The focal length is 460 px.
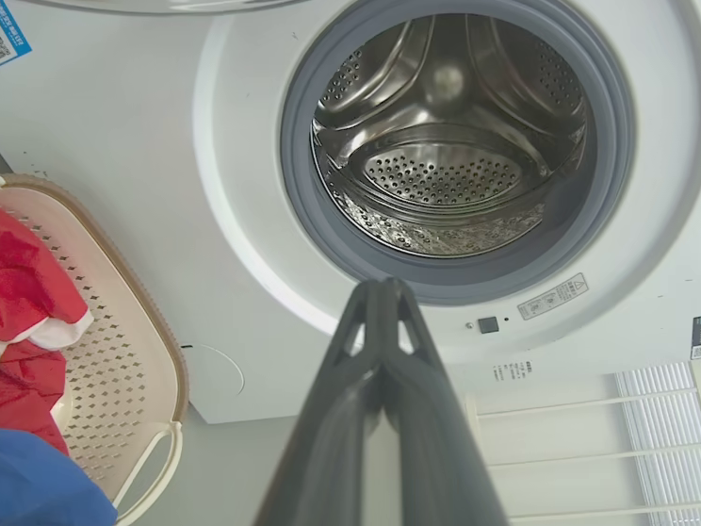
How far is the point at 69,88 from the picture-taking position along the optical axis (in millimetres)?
469

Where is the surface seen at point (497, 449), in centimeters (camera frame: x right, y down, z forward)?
(62.1, 79.9, 191.3)

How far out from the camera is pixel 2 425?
1.508 feet

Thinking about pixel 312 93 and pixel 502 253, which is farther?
pixel 502 253

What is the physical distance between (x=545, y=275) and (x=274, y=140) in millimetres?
328

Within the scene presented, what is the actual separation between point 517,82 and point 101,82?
39.6 centimetres

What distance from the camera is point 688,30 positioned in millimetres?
339

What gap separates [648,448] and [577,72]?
1.723 m

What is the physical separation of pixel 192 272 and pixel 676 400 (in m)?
1.751

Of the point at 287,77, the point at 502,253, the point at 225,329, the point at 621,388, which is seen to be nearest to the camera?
the point at 287,77

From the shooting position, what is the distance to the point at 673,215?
0.425 m

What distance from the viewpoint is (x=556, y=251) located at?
0.483 meters

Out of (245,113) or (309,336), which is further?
(309,336)

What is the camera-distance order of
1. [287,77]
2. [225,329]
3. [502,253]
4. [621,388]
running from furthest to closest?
[621,388], [225,329], [502,253], [287,77]

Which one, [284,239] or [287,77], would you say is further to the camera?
[284,239]

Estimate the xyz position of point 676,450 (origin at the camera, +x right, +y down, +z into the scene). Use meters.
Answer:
(1.140, 0.663, 1.488)

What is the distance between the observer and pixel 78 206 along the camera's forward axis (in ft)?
1.512

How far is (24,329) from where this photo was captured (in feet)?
1.488

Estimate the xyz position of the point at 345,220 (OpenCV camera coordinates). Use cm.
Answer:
(-0.6, -4.9, 53.6)

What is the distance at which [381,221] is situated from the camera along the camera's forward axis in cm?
53.8

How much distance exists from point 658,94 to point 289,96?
0.338m

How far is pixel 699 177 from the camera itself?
39.5cm

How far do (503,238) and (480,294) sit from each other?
0.072 m
